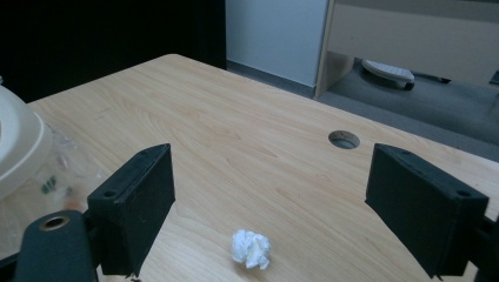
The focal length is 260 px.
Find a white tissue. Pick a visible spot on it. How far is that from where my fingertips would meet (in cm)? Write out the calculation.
Where the fingertips would meet: pixel (269, 155), depth ≈ 11.2 cm
White tissue: pixel (250, 243), depth ≈ 24.8 cm
Forward = object depth - fingertip depth = 24.8 - 11.2 = 13.6 cm
Right of the fingertips ≈ -0.8 cm
Down from the fingertips ≈ 9.4 cm
Distance = sqrt(forward^2 + right^2 + down^2) = sqrt(13.6^2 + (-0.8)^2 + 9.4^2) = 16.6 cm
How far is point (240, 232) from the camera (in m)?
0.259
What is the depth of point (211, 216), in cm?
30.5
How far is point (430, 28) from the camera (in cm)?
112.1
